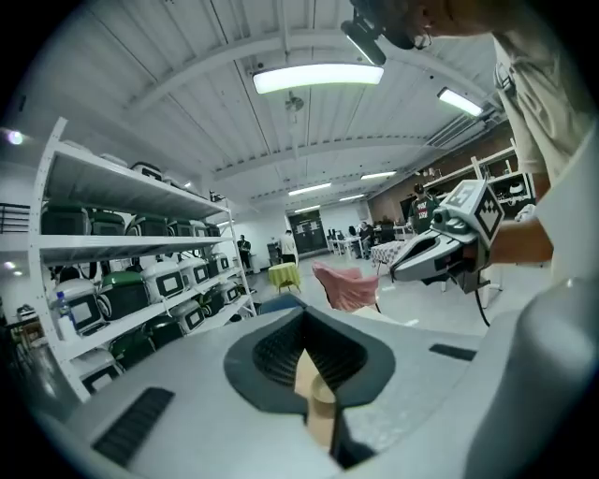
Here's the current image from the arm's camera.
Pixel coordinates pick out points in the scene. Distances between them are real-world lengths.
Q: How much distance lies between pixel column 420, row 295 and pixel column 242, row 142, point to point?
A: ~3.70 meters
Q: How much distance lies between pixel column 327, row 235 and pixel column 287, row 222, point to point?
A: ~1.58 meters
Q: How much distance lies between pixel column 255, row 163 and pixel column 399, row 173, point to point?
A: ~4.79 meters
Q: I'd like the distance from the camera to pixel column 420, row 295.
A: ~1.74 meters
Q: How far is pixel column 327, row 235 from where the picture was taken?
A: ~5.31 meters
